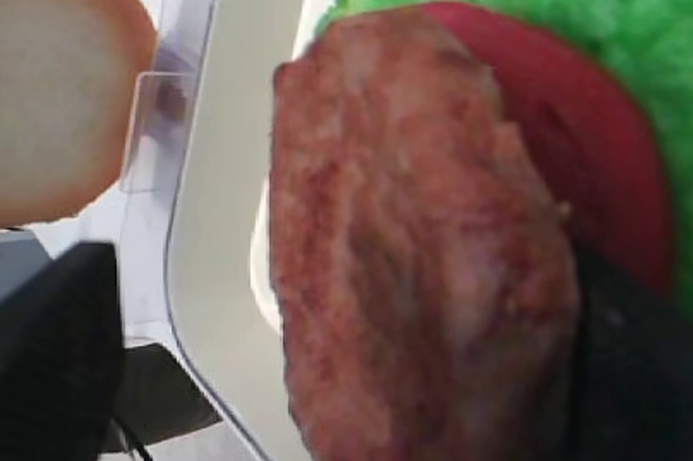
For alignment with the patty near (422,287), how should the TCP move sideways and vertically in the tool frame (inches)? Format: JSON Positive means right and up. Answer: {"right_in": 0.5, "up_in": 0.4}
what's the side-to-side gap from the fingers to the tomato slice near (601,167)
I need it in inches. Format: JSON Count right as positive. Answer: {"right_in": 1.6}
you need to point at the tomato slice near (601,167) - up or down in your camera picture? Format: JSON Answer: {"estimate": "up"}
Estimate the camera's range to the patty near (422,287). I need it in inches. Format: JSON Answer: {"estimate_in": 4.1}
